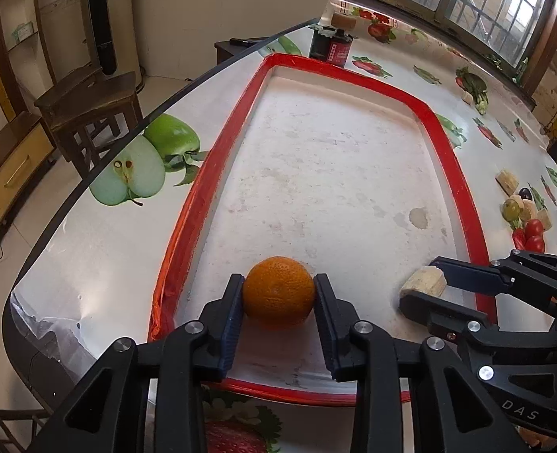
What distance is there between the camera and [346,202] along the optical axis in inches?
6.76

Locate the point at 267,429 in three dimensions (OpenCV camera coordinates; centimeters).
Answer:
(-0.5, 10.2, 9.2)

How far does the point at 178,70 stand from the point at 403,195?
6.525 feet

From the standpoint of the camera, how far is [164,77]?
62.59 inches

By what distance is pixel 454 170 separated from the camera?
0.616 feet

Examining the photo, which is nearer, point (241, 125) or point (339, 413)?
point (339, 413)

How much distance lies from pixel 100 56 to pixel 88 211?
5.866 ft

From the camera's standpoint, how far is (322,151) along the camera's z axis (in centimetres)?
19.4

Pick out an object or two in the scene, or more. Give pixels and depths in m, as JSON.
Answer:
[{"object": "red-rimmed tray", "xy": [439, 133], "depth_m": 0.217}, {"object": "fruit-printed tablecloth", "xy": [92, 259], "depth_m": 0.115}, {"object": "orange", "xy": [279, 291], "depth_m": 0.103}]

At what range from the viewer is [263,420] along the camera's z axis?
0.10 meters

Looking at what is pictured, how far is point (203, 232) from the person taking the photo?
0.466ft

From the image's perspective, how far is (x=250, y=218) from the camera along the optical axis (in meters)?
0.15

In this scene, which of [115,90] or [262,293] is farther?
[115,90]

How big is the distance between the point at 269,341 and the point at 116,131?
61.75 inches

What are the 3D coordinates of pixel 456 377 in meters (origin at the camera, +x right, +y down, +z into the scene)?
(0.055, 0.047, 0.050)

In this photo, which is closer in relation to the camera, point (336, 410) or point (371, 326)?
point (371, 326)

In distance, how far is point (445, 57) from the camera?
414 millimetres

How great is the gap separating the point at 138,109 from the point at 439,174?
3.728 feet
